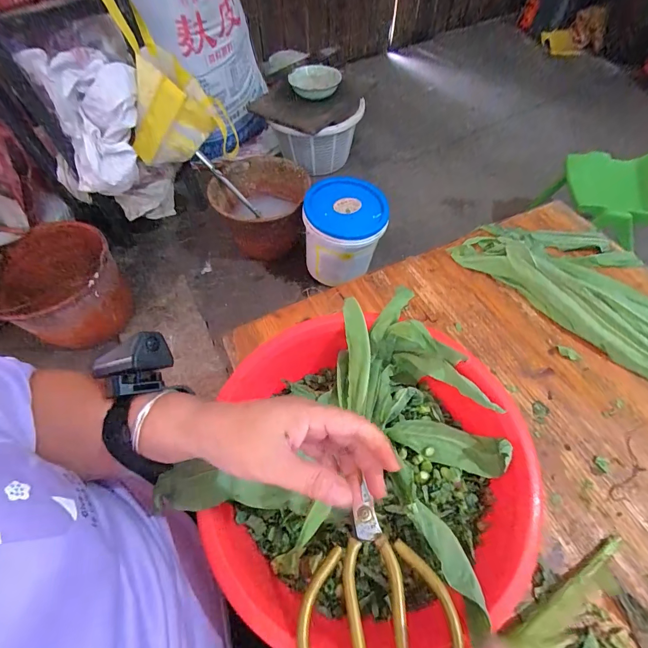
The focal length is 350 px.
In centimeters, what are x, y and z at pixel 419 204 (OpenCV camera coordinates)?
(41.6, -52.0, 152.5)

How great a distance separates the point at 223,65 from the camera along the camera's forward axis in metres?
1.423

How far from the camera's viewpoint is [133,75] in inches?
34.18

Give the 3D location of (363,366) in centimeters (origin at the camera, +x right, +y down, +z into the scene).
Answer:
(4.4, 4.8, 39.0)

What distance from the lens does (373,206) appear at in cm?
103.1

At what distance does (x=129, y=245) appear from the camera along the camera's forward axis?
126.5 centimetres

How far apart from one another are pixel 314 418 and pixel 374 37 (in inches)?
100.66

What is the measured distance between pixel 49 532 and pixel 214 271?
3.682 ft

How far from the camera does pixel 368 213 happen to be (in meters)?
1.044

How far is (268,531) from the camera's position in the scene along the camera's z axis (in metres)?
0.340

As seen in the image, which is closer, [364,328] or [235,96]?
[364,328]

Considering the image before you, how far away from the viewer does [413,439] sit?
346 millimetres

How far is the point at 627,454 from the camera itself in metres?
0.409

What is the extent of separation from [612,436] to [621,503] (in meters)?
0.075

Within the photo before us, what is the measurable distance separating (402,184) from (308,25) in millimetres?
1087

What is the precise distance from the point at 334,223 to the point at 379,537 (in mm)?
941

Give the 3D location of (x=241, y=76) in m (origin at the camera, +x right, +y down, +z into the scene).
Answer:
(-0.367, -1.098, 1.554)

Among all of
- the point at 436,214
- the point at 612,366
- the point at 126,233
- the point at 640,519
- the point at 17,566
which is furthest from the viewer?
the point at 436,214

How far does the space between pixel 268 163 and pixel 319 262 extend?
1.482 ft

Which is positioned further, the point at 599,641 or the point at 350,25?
the point at 350,25

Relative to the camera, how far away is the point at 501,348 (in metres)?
0.486

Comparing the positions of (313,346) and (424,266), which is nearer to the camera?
(313,346)

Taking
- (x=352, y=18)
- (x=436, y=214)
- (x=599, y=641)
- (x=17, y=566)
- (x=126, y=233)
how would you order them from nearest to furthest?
(x=17, y=566) → (x=599, y=641) → (x=126, y=233) → (x=436, y=214) → (x=352, y=18)
